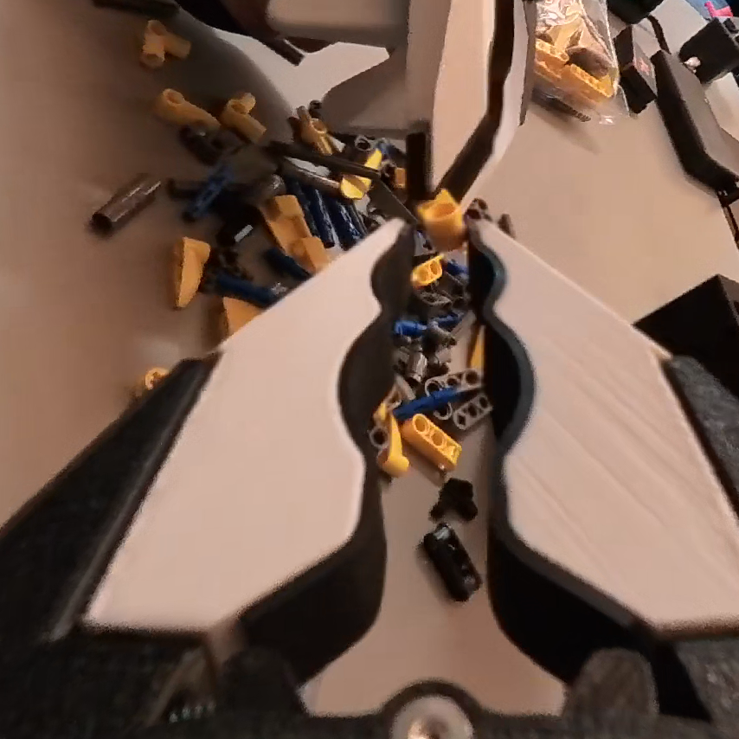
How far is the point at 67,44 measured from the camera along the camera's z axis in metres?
0.232

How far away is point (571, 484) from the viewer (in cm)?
7.7

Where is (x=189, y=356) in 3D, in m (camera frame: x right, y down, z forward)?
(-0.049, -0.005, 0.210)

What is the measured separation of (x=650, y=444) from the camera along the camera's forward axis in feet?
0.265

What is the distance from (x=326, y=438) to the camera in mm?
86

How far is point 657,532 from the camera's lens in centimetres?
7.1

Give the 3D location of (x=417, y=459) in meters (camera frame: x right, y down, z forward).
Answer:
(0.019, 0.029, 0.241)

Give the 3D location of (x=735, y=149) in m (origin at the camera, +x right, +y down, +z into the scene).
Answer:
(0.364, -0.217, 0.625)

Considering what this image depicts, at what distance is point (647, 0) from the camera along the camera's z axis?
57.7 centimetres

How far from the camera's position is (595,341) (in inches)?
3.79

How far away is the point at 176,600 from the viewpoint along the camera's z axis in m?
0.071

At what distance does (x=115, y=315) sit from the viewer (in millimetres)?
202
